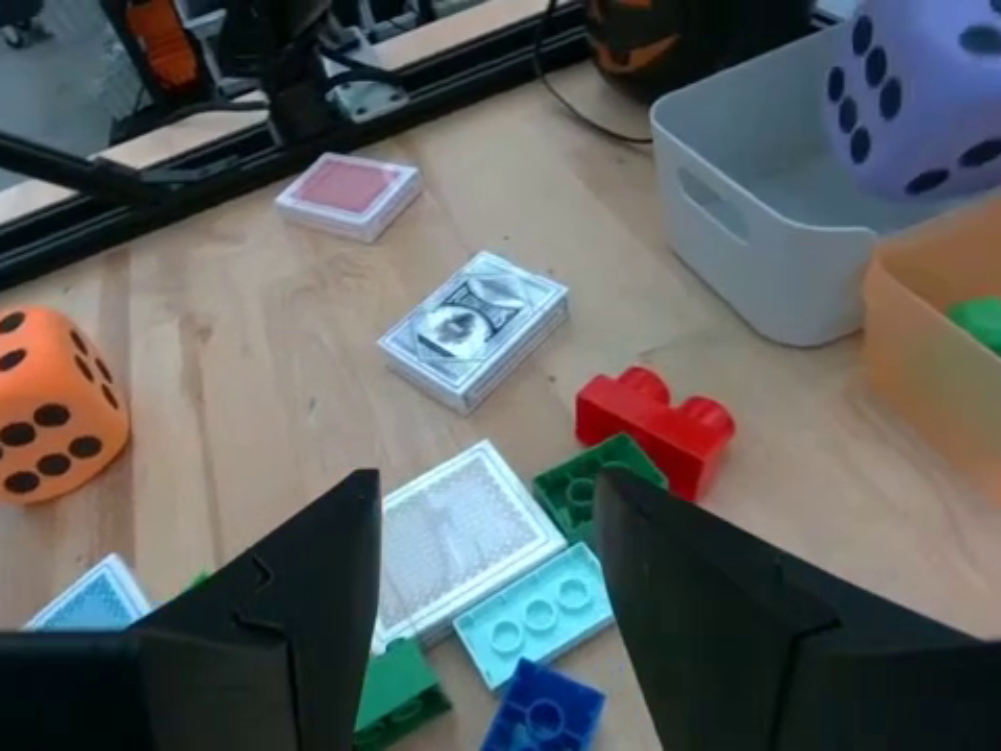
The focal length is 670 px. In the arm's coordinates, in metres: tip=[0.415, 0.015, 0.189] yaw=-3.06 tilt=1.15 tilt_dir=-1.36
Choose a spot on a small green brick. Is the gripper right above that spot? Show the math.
Small green brick: at (991, 320)
Spot straight below the gripper: below the picture
Gap right in the picture ~ 0.188 m
Gap up in the picture ~ 0.143 m
Picture right, in the arm's axes = (cos(yaw), sin(yaw)) = (cos(-3.06), sin(-3.06)) = (-0.997, -0.082)
Picture up, in the arm's axes = (-sin(yaw), cos(yaw)) = (0.082, -0.997)
Move = gap right * picture right + gap up * picture up = 0.188 * (-0.997, -0.082) + 0.143 * (0.082, -0.997) = (-0.176, -0.158) m
Goal = tip + move = (0.415, 0.015) + (-0.176, -0.158) = (0.239, -0.143) m
Length of the move = sqrt((-0.176)**2 + (-0.158)**2) = 0.237 m
Lined up (within 0.02 m)? 0.237 >= 0.02, so no
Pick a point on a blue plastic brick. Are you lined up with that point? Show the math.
Blue plastic brick: at (547, 614)
Spot straight below the gripper: below the picture
Gap right in the picture ~ -0.008 m
Gap up in the picture ~ 0.057 m
Picture right, in the arm's axes = (cos(yaw), sin(yaw)) = (cos(-3.06), sin(-3.06)) = (-0.997, -0.082)
Picture up, in the arm's axes = (-sin(yaw), cos(yaw)) = (0.082, -0.997)
Move = gap right * picture right + gap up * picture up = -0.008 * (-0.997, -0.082) + 0.057 * (0.082, -0.997) = (0.013, -0.056) m
Goal = tip + move = (0.415, 0.015) + (0.013, -0.056) = (0.428, -0.041) m
Length of the move = sqrt(0.013**2 + (-0.056)**2) = 0.057 m
Lined up (within 0.02 m)? 0.057 >= 0.02, so no
